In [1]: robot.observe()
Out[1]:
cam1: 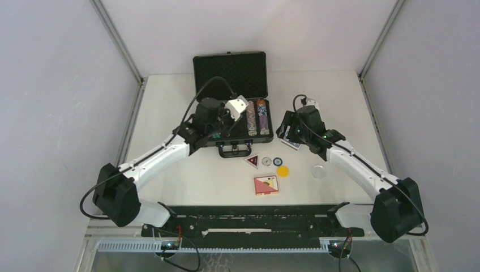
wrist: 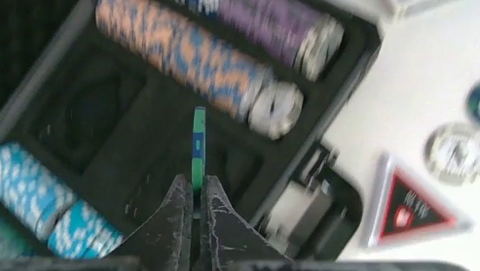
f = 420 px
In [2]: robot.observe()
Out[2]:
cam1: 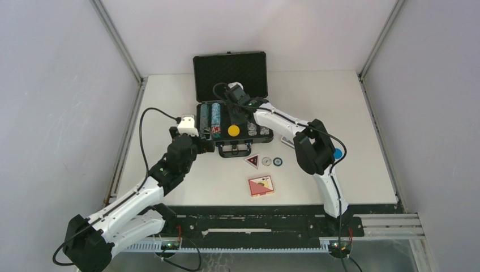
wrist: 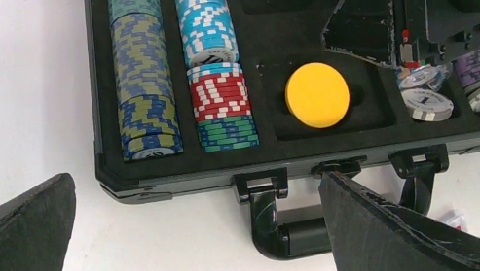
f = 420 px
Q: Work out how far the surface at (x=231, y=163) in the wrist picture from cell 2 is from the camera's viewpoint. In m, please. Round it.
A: The camera is separated from the surface at (x=231, y=163) in the wrist picture from cell 2 by 0.27 metres.
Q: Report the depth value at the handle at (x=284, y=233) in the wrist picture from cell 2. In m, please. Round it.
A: The depth of the handle at (x=284, y=233) in the wrist picture from cell 2 is 0.29 metres.
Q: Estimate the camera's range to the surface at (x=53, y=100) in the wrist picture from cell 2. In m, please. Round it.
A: From where the picture was taken, the surface at (x=53, y=100) in the wrist picture from cell 2 is about 0.33 metres away.
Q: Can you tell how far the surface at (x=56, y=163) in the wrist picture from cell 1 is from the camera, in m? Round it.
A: Seen from the camera, the surface at (x=56, y=163) in the wrist picture from cell 1 lies at a depth of 0.31 metres.
